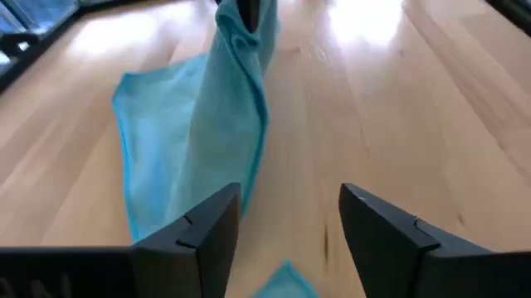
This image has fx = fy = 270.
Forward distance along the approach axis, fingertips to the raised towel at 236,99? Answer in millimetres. That'd be 70 millimetres.
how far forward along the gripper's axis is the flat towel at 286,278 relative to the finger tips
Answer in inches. That'd be 1.5 inches.
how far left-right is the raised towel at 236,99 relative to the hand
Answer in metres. Roughly 0.030 metres left for the raised towel at 236,99.
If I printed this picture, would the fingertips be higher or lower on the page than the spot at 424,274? The fingertips are higher in the picture.
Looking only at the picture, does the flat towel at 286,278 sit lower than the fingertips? Yes.
